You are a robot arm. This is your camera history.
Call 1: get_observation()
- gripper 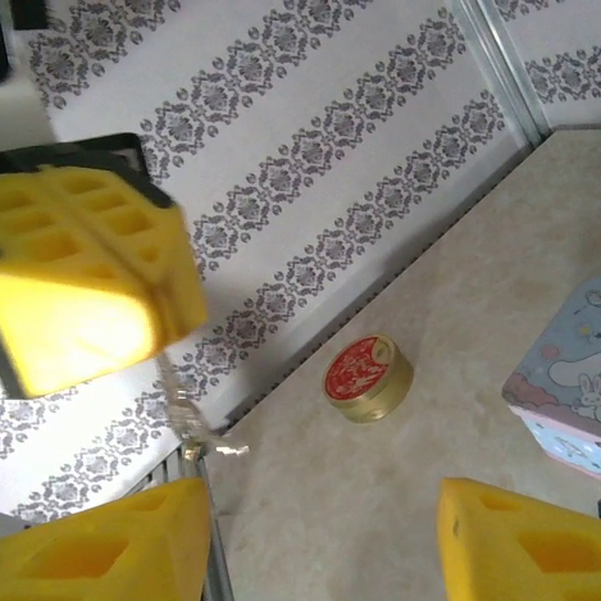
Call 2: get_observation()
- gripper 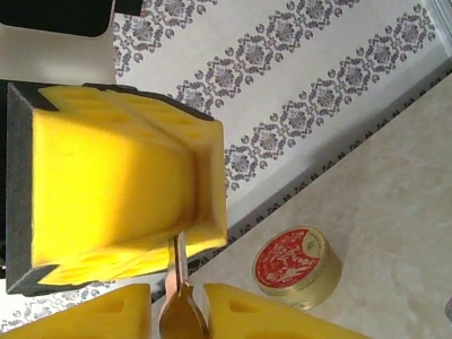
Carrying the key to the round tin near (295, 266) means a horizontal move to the right in the frame.
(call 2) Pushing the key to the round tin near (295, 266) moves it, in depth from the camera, farther
